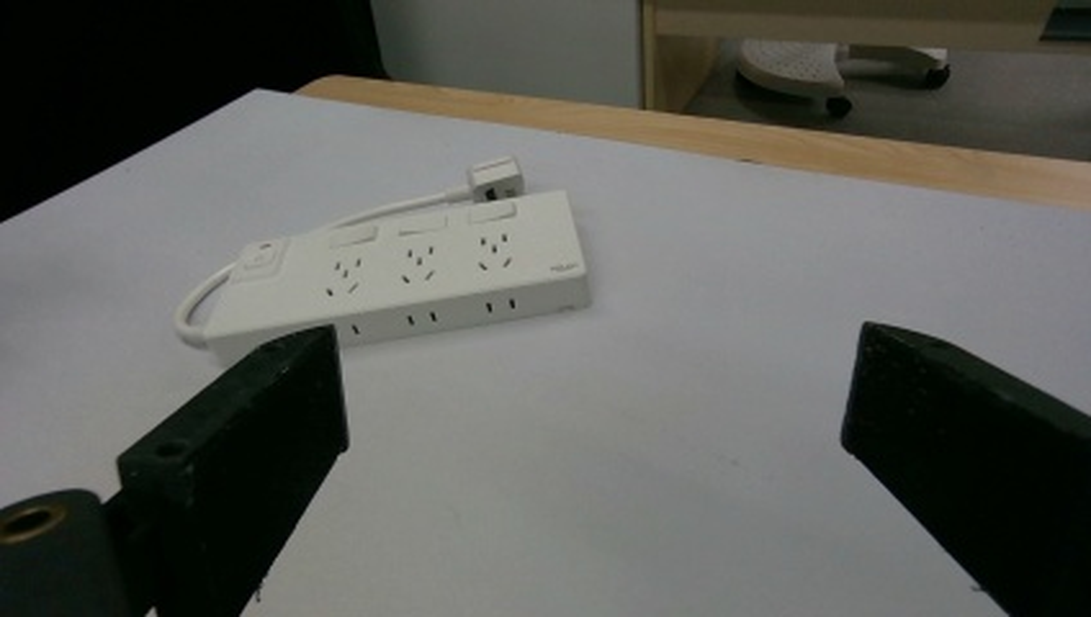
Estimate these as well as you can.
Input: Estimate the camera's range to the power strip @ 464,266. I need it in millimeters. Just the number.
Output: 312
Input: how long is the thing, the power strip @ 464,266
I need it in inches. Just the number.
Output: 8.3
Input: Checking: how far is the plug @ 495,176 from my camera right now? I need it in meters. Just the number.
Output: 0.366
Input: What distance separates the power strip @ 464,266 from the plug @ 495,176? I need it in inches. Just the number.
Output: 3.3
